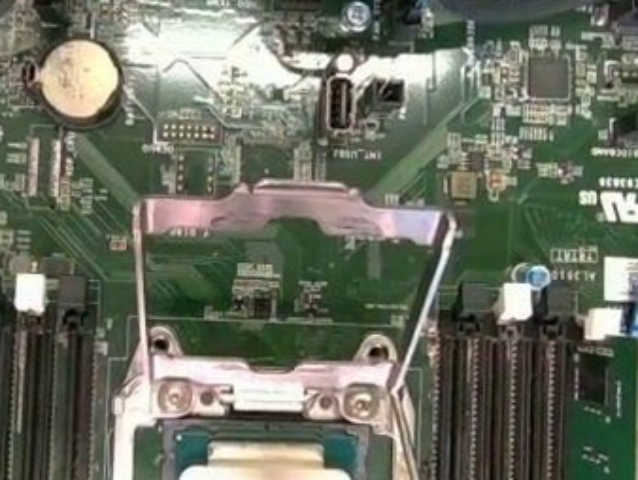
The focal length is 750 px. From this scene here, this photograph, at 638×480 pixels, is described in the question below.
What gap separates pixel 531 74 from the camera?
8.12 inches

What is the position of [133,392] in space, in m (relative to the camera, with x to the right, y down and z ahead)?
(-0.046, 0.038, 0.182)

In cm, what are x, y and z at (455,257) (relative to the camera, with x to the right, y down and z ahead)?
(3.5, 0.5, 19.9)

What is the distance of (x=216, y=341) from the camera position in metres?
0.19

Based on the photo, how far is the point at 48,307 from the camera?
175 mm

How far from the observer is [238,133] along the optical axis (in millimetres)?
193

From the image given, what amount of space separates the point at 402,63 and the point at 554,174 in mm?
49

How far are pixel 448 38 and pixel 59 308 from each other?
0.12m

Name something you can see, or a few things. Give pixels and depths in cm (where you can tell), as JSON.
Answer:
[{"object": "coin battery", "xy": [80, 80], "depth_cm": 18.2}, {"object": "cpu cover", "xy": [289, 201]}]

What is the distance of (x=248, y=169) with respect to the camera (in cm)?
19.3

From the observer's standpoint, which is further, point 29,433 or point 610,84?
point 610,84

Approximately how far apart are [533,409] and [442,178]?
0.206ft

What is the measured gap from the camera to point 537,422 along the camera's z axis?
7.69 inches

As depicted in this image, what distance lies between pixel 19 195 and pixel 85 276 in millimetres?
34

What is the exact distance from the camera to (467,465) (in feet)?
0.63

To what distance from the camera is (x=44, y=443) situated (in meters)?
0.18

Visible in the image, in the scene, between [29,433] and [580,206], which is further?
[580,206]
